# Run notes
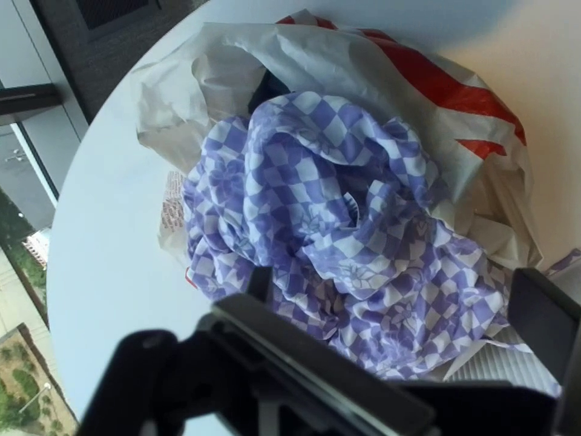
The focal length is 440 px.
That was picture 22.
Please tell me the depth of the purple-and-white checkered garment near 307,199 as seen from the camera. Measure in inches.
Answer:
Roughly 11.3 inches
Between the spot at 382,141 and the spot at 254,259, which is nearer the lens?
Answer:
The spot at 382,141
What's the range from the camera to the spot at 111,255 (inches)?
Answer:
Roughly 21.1 inches
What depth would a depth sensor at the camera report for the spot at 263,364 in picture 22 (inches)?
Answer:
Roughly 3.7 inches
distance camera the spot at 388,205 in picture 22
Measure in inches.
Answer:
Roughly 10.5 inches
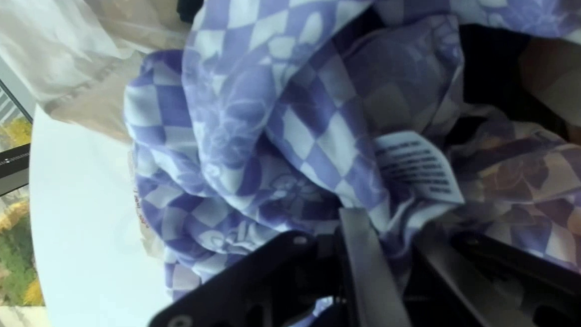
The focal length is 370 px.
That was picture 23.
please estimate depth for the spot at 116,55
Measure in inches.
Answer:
Roughly 7.2 inches
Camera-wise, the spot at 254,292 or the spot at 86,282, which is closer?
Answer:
The spot at 254,292
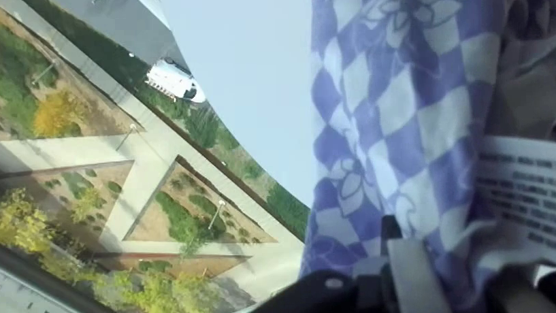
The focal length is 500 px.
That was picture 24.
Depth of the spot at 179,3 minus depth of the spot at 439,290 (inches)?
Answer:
Roughly 19.4 inches
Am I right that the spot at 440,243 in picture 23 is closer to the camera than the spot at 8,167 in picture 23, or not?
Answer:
Yep
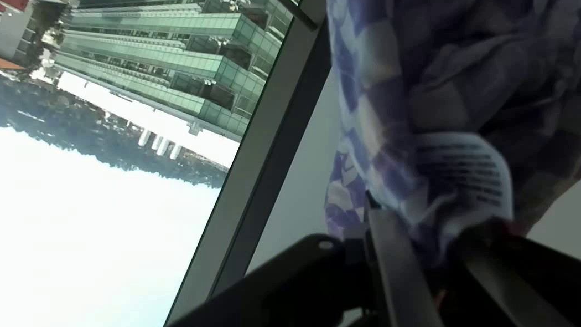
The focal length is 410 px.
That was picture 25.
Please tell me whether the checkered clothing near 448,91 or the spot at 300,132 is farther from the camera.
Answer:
The spot at 300,132
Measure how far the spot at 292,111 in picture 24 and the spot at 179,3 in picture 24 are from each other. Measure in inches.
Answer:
Roughly 7.5 inches
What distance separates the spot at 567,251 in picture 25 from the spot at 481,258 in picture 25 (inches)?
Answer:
Roughly 37.6 inches
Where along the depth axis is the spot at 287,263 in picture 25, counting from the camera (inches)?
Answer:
Roughly 4.3 inches
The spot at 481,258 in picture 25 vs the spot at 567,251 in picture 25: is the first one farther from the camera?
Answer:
Nope
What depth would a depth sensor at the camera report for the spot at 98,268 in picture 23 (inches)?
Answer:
Roughly 13.6 inches
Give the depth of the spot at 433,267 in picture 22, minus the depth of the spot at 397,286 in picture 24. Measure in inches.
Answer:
7.9 inches
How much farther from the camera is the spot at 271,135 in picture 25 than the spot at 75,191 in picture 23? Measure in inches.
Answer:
52.4 inches
